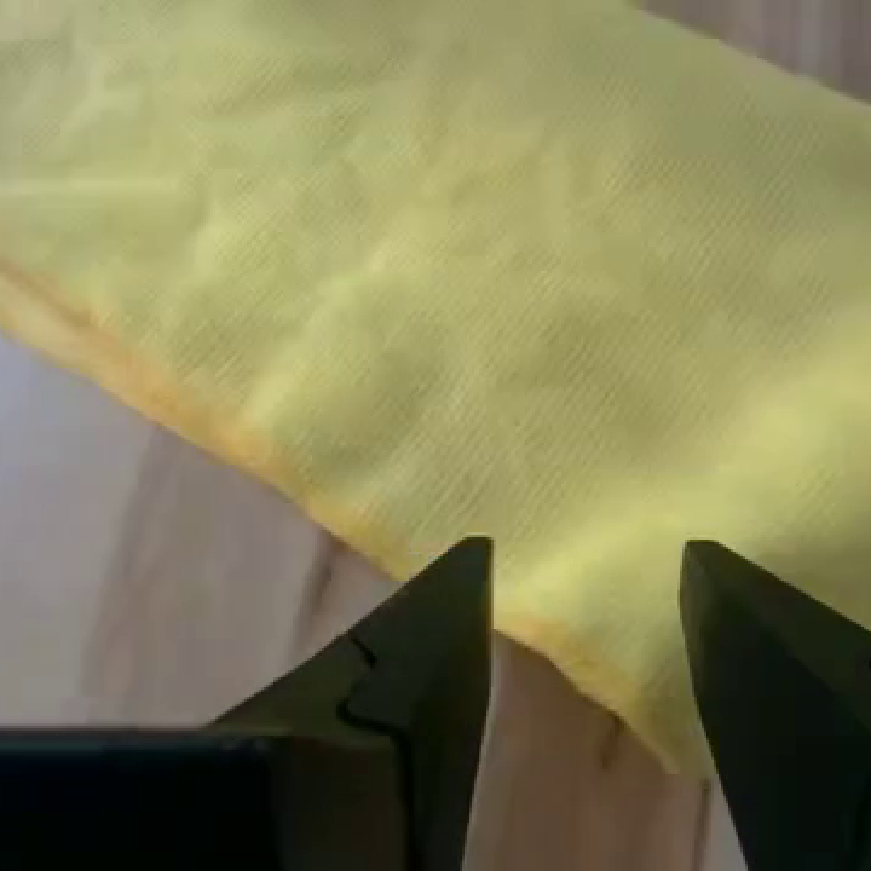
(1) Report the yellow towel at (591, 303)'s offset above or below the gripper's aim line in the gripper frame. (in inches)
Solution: Up: 1.1 inches.
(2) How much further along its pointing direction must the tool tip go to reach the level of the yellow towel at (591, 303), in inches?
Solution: 2.5 inches.
